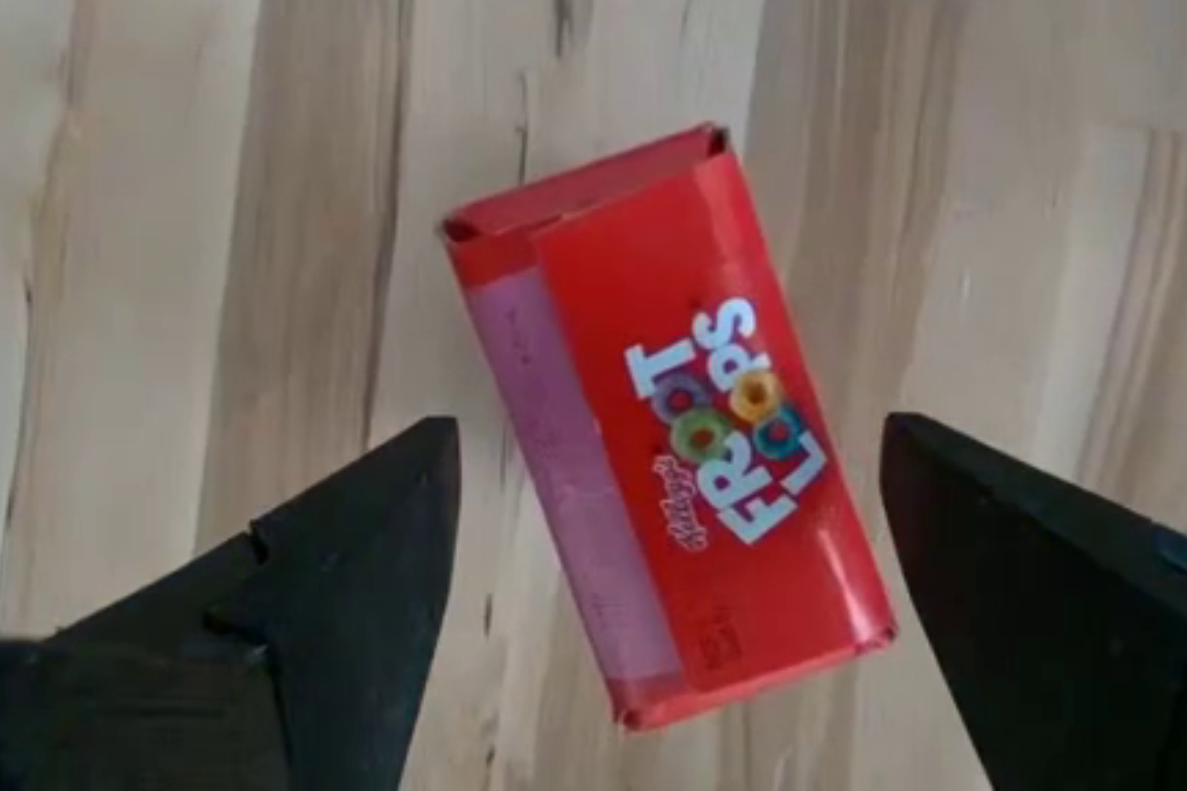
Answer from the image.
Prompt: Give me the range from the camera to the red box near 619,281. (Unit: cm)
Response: 11.0

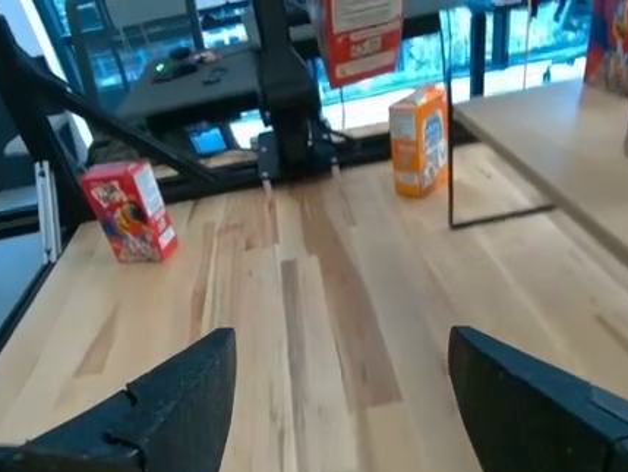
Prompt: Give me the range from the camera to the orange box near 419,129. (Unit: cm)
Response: 58.0

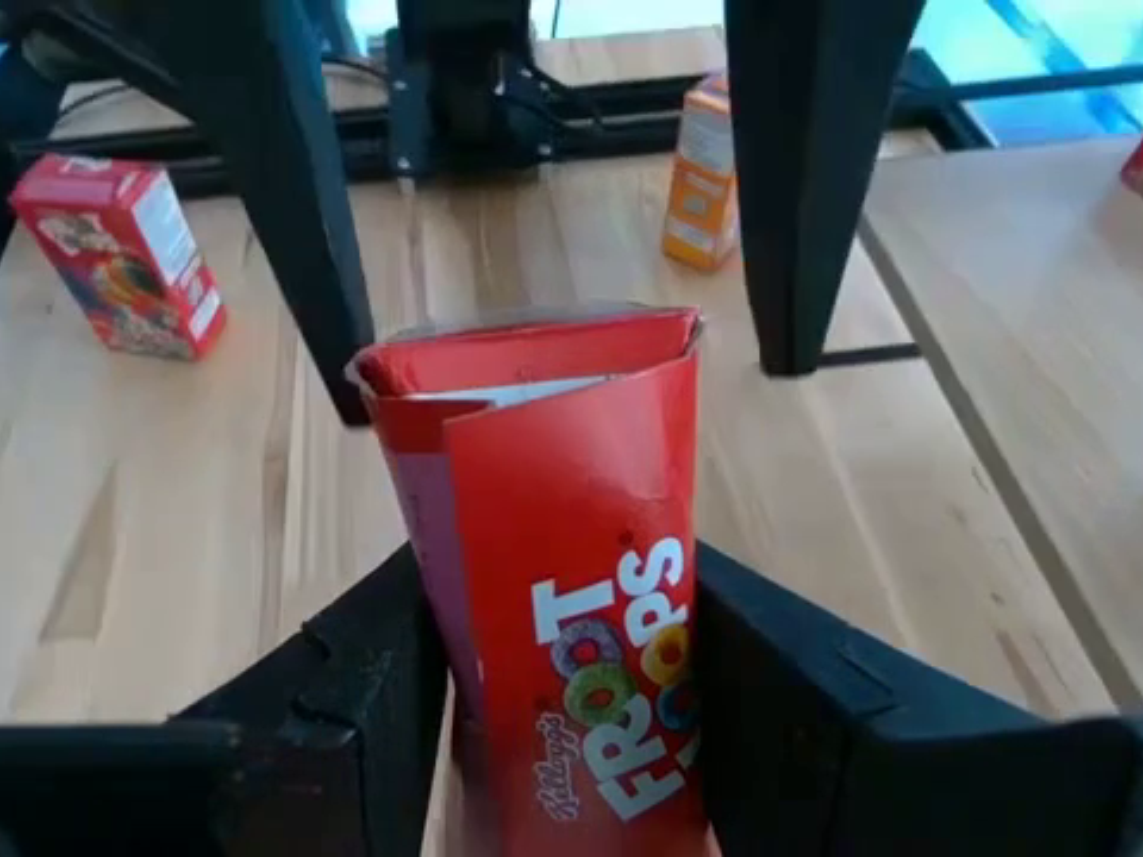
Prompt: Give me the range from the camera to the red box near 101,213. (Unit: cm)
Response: 41.8

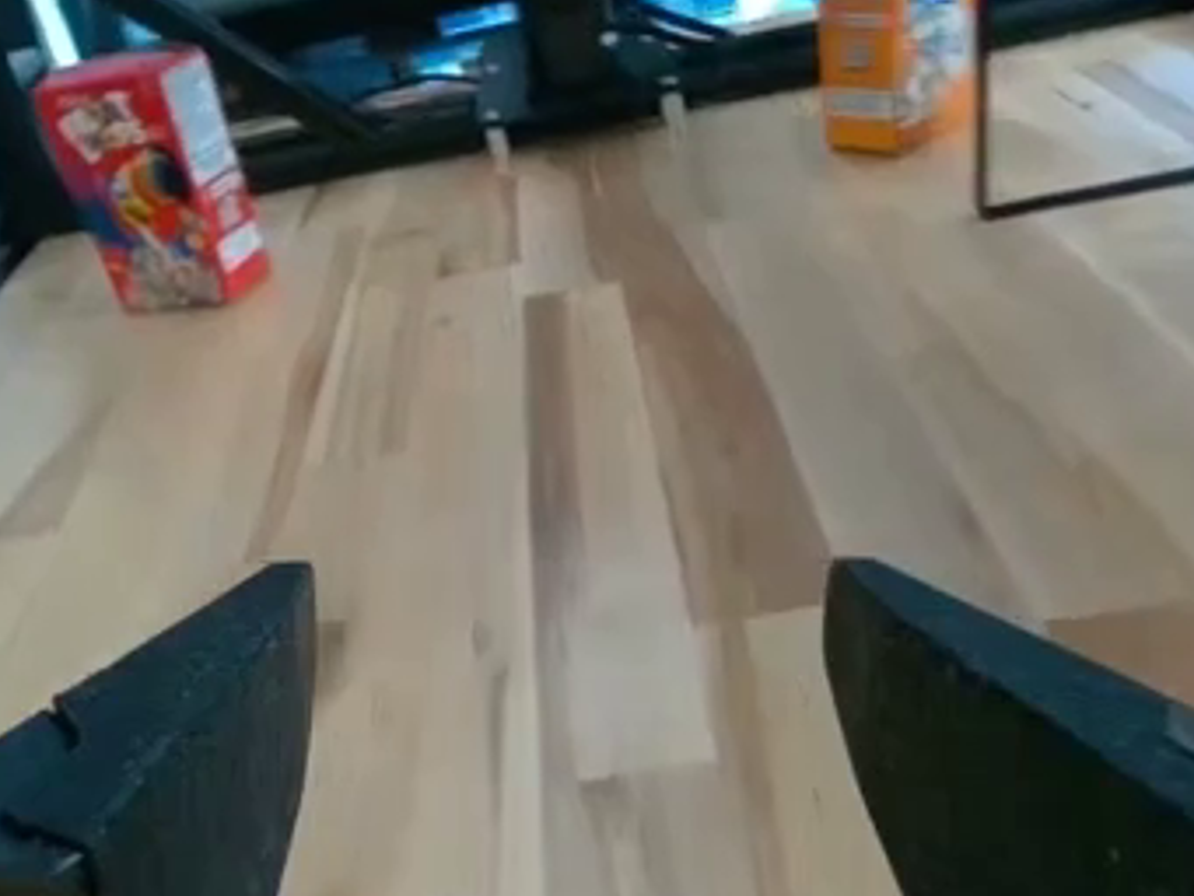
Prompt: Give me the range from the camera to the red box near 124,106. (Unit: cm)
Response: 54.5

